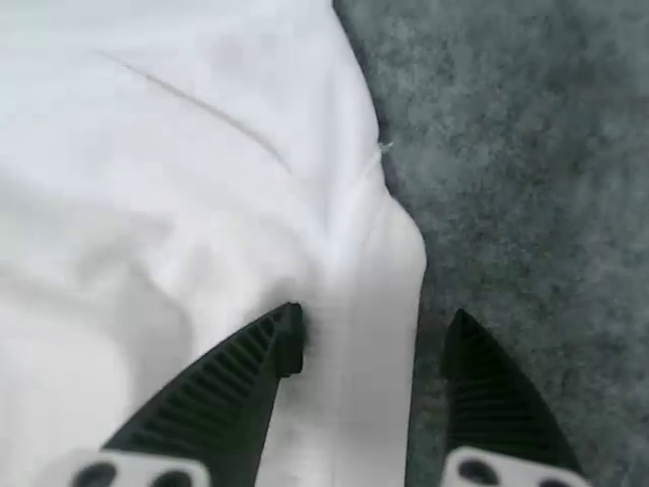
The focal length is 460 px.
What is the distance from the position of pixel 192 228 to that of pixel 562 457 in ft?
0.318

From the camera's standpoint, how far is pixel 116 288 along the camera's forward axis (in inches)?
4.63

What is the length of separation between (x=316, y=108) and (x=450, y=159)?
4.1cm

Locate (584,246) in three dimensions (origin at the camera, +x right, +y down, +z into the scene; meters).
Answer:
(0.073, 0.001, 0.133)

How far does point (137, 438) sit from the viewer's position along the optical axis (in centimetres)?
8.2

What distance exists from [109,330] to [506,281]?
0.354ft

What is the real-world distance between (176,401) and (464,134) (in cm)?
10.2

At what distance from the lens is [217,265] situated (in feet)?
0.395

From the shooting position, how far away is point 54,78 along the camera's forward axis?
12.3 centimetres

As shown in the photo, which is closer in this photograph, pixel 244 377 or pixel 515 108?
pixel 244 377

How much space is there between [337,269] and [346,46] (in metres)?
0.064

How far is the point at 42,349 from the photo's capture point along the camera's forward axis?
0.384 ft

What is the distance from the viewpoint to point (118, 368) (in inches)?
4.58

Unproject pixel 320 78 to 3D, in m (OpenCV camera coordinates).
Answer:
(-0.004, -0.047, 0.130)

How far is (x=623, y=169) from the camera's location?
0.444 ft

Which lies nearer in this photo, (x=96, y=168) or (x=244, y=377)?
(x=244, y=377)

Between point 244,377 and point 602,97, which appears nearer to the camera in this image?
point 244,377

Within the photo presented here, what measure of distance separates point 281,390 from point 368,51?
97mm

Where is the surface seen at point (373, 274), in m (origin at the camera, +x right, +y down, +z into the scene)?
(0.010, 0.008, 0.120)

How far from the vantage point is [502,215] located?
0.132 m

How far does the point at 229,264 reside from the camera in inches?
4.74
